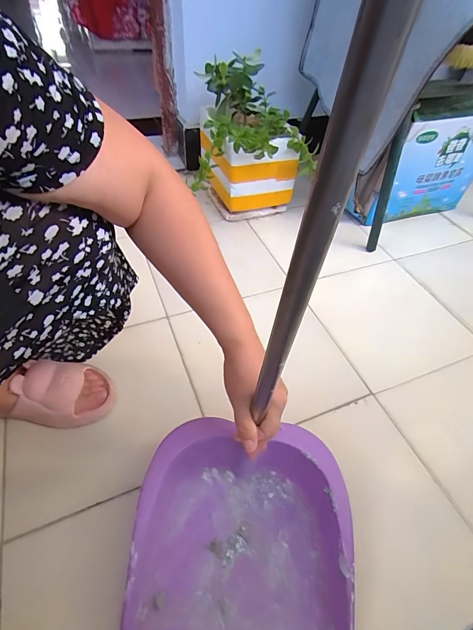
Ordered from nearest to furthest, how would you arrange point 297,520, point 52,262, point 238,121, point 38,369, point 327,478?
point 52,262
point 327,478
point 297,520
point 38,369
point 238,121

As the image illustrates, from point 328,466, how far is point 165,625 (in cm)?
26.7

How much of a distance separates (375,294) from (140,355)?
0.54m

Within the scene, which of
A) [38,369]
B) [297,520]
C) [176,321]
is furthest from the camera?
[176,321]

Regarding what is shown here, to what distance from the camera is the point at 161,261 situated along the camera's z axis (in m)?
0.36

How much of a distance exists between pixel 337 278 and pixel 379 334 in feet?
0.57

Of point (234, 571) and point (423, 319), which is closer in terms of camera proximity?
point (234, 571)

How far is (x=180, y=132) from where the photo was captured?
3.538ft

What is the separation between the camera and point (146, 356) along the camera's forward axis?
629 mm

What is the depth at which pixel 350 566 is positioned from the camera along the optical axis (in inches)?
15.08

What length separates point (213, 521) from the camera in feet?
1.51

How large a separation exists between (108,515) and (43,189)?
431 mm

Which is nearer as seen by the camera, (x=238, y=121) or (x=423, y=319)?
(x=423, y=319)

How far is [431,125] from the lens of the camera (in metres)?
0.74

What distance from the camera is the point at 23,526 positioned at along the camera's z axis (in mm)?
453

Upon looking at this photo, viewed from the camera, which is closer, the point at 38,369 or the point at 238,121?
the point at 38,369

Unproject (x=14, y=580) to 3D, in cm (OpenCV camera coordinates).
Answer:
(-27.8, 33.3, 41.8)

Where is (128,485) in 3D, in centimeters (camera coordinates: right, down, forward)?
(-15.7, 24.7, 48.4)

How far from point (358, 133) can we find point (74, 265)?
0.26 meters

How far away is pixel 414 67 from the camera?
56.3 cm

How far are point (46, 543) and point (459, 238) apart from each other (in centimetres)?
114.2

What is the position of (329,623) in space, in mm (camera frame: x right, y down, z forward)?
(112, 369, 400)

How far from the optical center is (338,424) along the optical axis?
0.57 m
